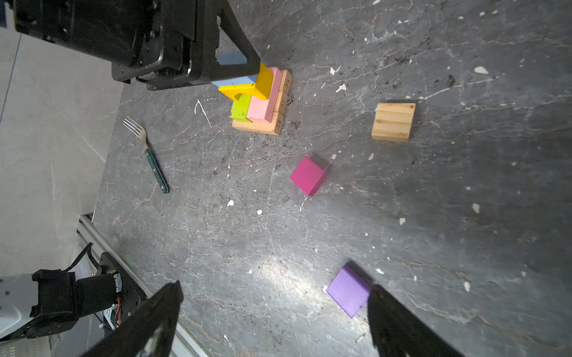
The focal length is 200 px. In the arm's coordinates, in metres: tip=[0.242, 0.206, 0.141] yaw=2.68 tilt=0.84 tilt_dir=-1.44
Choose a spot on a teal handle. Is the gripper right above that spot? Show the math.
Teal handle: pixel (158, 174)
Going straight down, the gripper lands at: (339, 253)
Gap right in the picture ~ -0.329 m
Gap up in the picture ~ 0.116 m
Picture right, in the arm's axes = (cos(yaw), sin(yaw)) = (cos(2.68), sin(2.68)) = (-0.895, 0.445)
Picture up, in the arm's axes = (-sin(yaw), cos(yaw)) = (-0.445, -0.895)
Move = gap right * picture right + gap up * picture up = -0.329 * (-0.895, 0.445) + 0.116 * (-0.445, -0.895) = (0.243, -0.250) m
Target = tip + move = (0.242, 0.206) + (0.243, -0.250) = (0.485, -0.044) m
Distance to move = sqrt(0.243**2 + (-0.250)**2) = 0.349 m
Lined up (within 0.02 m)? 0.349 >= 0.02, so no
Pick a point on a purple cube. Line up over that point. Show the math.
Purple cube: pixel (348, 289)
Going straight down, the gripper lands at: (339, 253)
Gap right in the picture ~ 0.010 m
Gap up in the picture ~ -0.026 m
Picture right, in the arm's axes = (cos(yaw), sin(yaw)) = (cos(2.68), sin(2.68)) = (-0.895, 0.445)
Picture up, in the arm's axes = (-sin(yaw), cos(yaw)) = (-0.445, -0.895)
Move = gap right * picture right + gap up * picture up = 0.010 * (-0.895, 0.445) + (-0.026) * (-0.445, -0.895) = (0.003, 0.028) m
Target = tip + move = (0.242, 0.206) + (0.003, 0.028) = (0.245, 0.234) m
Distance to move = sqrt(0.003**2 + 0.028**2) = 0.028 m
Lined up already (within 0.02 m)? 0.028 >= 0.02, so no
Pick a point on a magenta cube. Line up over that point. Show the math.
Magenta cube: pixel (308, 176)
Going straight down, the gripper lands at: (339, 253)
Gap right in the picture ~ -0.023 m
Gap up in the picture ~ 0.075 m
Picture right, in the arm's axes = (cos(yaw), sin(yaw)) = (cos(2.68), sin(2.68)) = (-0.895, 0.445)
Picture up, in the arm's axes = (-sin(yaw), cos(yaw)) = (-0.445, -0.895)
Move = gap right * picture right + gap up * picture up = -0.023 * (-0.895, 0.445) + 0.075 * (-0.445, -0.895) = (-0.013, -0.077) m
Target = tip + move = (0.242, 0.206) + (-0.013, -0.077) = (0.229, 0.129) m
Distance to move = sqrt((-0.013)**2 + (-0.077)**2) = 0.078 m
Lined up already (within 0.02 m)? 0.078 >= 0.02, so no
